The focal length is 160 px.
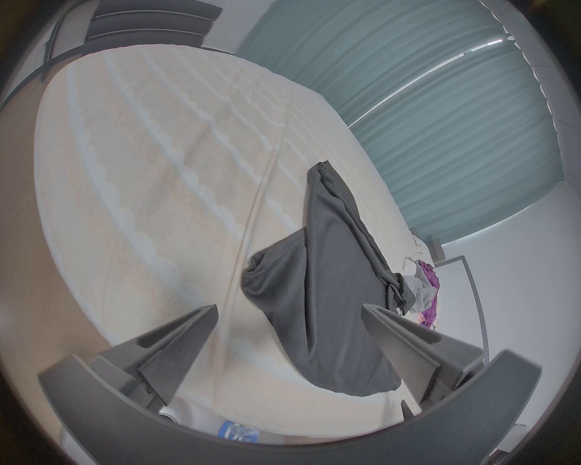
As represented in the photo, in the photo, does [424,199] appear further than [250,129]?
Yes

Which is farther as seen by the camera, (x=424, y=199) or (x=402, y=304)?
(x=424, y=199)

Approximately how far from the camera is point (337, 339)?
7.41 inches

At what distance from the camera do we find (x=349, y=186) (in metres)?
0.43

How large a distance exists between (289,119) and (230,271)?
1.270ft

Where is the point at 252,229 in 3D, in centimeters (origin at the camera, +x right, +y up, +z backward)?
(-4.2, 0.4, -17.1)

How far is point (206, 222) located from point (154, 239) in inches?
1.96

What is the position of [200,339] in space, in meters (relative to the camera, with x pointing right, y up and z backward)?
(-0.050, -0.060, -0.070)

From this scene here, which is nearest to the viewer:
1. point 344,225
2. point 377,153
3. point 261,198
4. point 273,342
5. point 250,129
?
point 273,342

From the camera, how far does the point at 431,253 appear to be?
1.39 meters

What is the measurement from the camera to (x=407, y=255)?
0.73 metres

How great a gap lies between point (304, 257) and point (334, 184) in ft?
0.63

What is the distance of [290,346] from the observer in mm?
141

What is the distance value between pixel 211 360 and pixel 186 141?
0.734ft

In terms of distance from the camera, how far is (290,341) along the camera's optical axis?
14.3cm

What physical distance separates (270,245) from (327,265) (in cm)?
9.7

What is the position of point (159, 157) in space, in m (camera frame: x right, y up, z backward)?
(-0.132, 0.076, -0.121)

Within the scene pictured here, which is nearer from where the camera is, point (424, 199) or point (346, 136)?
point (346, 136)

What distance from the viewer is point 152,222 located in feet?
0.35

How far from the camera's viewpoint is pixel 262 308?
0.14 metres

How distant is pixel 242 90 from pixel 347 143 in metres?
0.60

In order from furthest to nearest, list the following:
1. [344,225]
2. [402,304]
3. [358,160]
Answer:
[358,160] → [402,304] → [344,225]

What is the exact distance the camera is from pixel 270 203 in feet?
0.67
